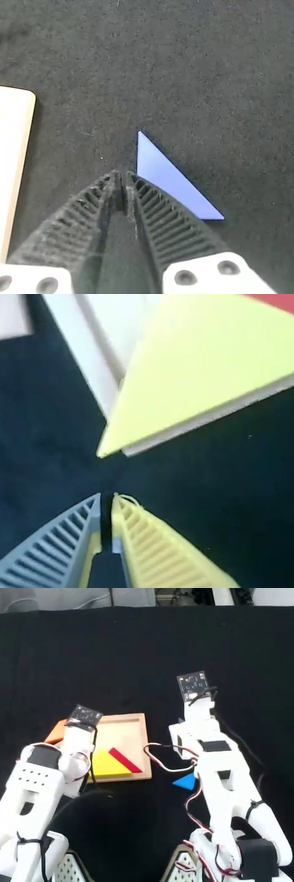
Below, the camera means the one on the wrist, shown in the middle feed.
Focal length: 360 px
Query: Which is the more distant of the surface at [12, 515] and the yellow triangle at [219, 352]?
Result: The surface at [12, 515].
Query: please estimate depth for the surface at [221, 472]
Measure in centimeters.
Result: About 15.4 cm.
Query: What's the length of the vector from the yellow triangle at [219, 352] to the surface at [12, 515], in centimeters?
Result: About 11.0 cm.
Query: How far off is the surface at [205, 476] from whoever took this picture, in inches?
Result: About 6.1 in.
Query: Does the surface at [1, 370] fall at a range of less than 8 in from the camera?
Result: Yep.
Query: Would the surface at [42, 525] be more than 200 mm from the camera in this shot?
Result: Nope.
